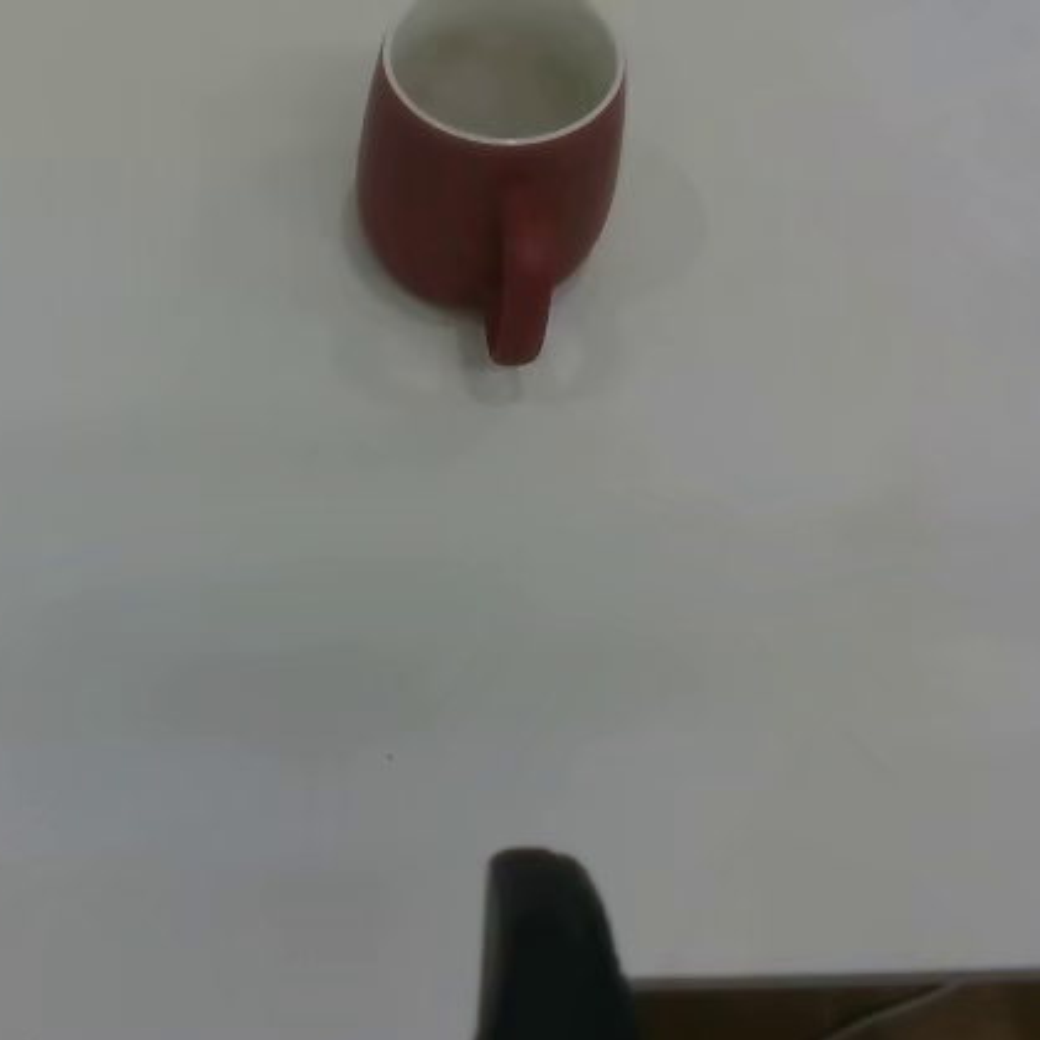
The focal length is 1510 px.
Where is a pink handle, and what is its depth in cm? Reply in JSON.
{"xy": [517, 319], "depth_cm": 51.4}
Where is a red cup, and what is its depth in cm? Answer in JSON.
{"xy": [495, 104], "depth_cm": 54.0}
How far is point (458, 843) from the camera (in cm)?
47.1
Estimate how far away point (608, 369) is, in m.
0.546
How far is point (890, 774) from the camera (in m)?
0.481
